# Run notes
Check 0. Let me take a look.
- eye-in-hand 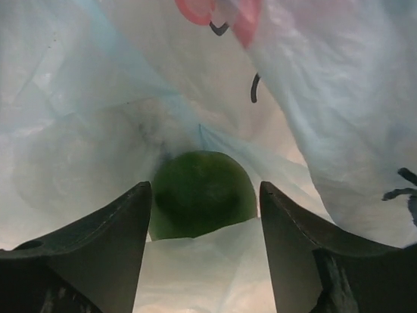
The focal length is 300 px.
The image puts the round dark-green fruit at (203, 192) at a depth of 15.8 cm.
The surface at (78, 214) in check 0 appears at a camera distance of 18.0 cm.
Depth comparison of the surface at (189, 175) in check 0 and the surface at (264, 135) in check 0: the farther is the surface at (264, 135) in check 0.
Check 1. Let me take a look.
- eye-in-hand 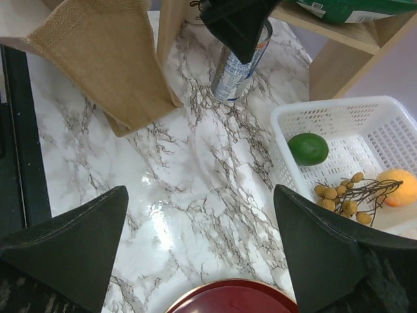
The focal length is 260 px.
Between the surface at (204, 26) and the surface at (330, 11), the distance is 38.5 cm.
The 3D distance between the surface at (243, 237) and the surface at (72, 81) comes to 35.7 cm.
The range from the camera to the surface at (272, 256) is 44.7 cm.
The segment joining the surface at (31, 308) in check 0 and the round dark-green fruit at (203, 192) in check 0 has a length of 10.4 cm.
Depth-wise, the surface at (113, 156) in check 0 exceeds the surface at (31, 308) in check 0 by 11.3 cm.
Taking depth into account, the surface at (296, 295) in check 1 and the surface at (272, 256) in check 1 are 36.0 cm apart.
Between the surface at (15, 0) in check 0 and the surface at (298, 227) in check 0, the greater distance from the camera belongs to the surface at (15, 0) in check 0.
